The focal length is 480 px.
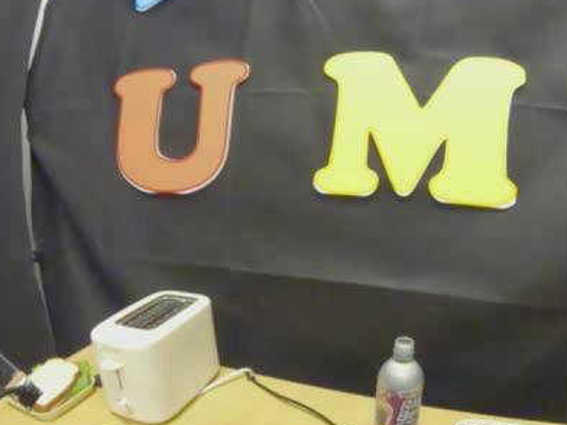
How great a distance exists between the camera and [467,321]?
739 mm

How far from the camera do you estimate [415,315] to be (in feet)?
2.552

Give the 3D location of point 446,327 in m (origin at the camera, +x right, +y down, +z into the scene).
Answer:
(0.281, 0.223, 0.754)

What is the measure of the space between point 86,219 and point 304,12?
696 mm

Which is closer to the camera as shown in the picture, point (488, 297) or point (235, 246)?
point (488, 297)

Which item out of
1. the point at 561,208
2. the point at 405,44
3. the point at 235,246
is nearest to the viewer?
the point at 561,208

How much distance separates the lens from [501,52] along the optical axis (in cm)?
72.5

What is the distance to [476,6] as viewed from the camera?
0.738 meters

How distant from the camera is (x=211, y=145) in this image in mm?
923

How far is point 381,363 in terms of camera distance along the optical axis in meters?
0.808

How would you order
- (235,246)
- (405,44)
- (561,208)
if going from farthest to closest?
(235,246) > (405,44) > (561,208)

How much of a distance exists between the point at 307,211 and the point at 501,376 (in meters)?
0.491

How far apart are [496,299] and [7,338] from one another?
3.566ft

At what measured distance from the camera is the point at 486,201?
0.730 m

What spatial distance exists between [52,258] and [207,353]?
0.592 meters

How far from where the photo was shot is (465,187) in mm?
747

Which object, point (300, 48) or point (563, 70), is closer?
point (563, 70)

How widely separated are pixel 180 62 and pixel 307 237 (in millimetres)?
519

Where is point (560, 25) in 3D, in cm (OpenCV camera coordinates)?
(45.9, -42.0, 67.7)

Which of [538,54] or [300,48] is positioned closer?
[538,54]

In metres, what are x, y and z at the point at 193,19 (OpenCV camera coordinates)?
(-0.220, -0.493, 0.945)

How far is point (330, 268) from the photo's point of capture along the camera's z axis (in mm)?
842

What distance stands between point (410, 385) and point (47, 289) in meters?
0.996
